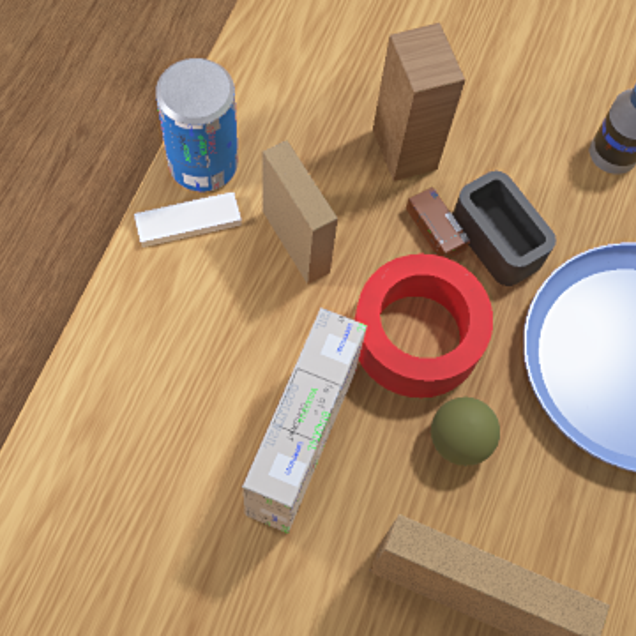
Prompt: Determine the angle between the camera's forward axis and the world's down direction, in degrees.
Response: 22

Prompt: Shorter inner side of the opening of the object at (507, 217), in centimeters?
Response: 4

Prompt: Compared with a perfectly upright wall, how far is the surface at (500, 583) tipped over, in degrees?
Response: 90

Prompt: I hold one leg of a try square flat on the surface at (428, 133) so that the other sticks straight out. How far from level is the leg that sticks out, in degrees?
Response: 0

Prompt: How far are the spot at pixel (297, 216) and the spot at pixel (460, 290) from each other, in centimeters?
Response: 15

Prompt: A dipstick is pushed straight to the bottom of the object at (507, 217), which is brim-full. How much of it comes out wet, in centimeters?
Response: 3

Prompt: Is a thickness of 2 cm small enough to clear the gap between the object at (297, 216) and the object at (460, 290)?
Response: yes

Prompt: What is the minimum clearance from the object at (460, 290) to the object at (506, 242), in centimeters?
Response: 3

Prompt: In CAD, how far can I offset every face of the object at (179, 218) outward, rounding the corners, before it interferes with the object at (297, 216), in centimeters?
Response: 2

